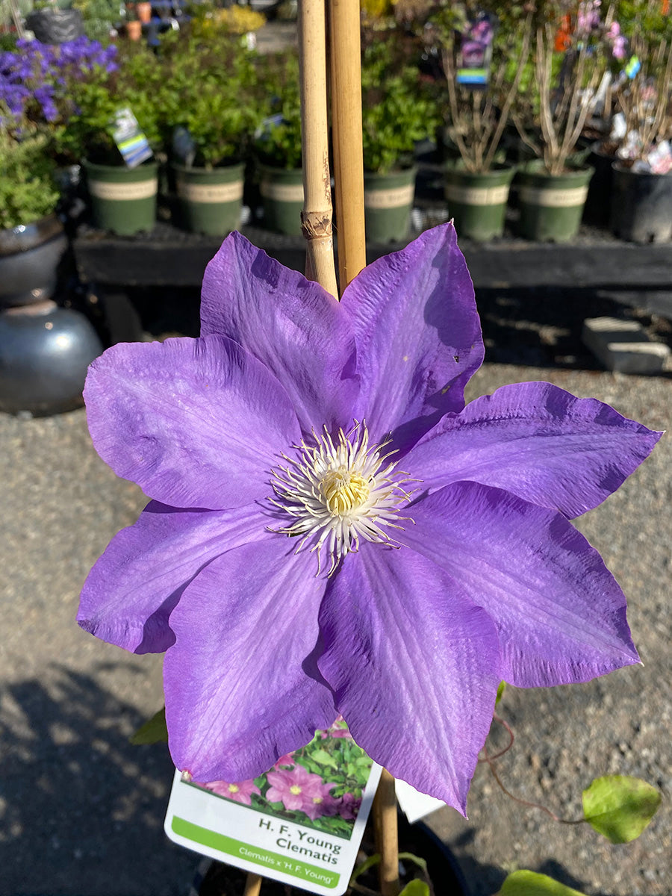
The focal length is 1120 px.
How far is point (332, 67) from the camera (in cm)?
97.7
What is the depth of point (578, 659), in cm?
98.2
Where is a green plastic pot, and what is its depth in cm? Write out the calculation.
Pixel: (551, 202)
Opposite edges: (534, 240), (567, 171)
Apparent size = √((567 − 534)² + (240 − 171)²) = 76 px
True size ≈ 18.2 cm
Depth = focal length × true size ÷ apparent size = 1120 × 18.2 ÷ 76 = 268.2 cm
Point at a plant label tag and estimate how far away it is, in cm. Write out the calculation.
Pixel: (130, 138)
Opposite edges: (119, 109), (139, 164)
Apparent size = √((139 − 119)² + (164 − 109)²) = 59 px
True size ≈ 13.7 cm
Depth = focal length × true size ÷ apparent size = 1120 × 13.7 ÷ 59 = 260.1 cm
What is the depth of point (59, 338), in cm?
271.2
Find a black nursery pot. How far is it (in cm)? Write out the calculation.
Pixel: (599, 188)
Opposite edges: (596, 225), (599, 140)
Apparent size = √((599 − 596)² + (225 − 140)²) = 85 px
True size ≈ 22.2 cm
Depth = focal length × true size ÷ apparent size = 1120 × 22.2 ÷ 85 = 292.5 cm
